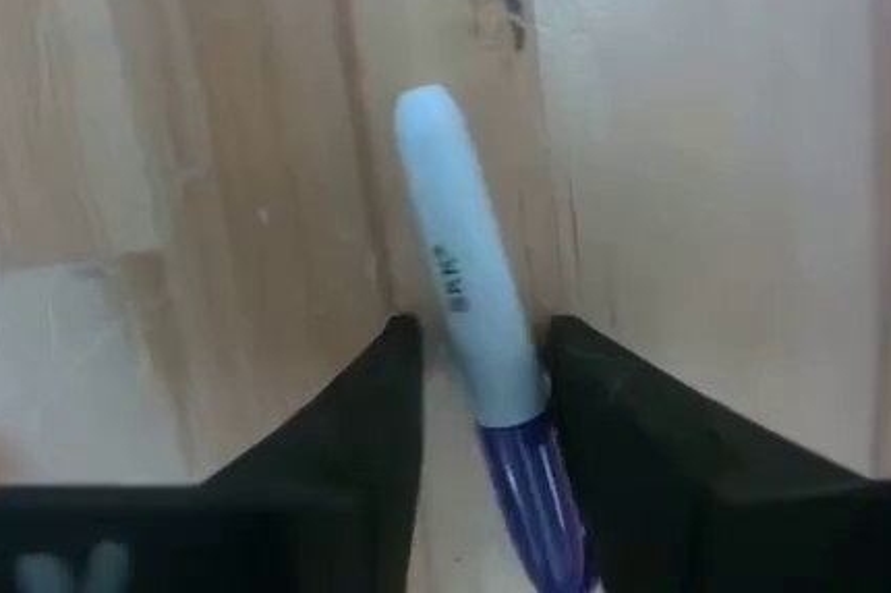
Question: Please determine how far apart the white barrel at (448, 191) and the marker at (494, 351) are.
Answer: around 0.023 m

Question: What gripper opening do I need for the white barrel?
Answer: around 0.011 m

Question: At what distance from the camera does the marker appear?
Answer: around 0.095 m

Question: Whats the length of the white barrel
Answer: around 0.049 m

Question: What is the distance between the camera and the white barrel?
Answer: around 0.094 m

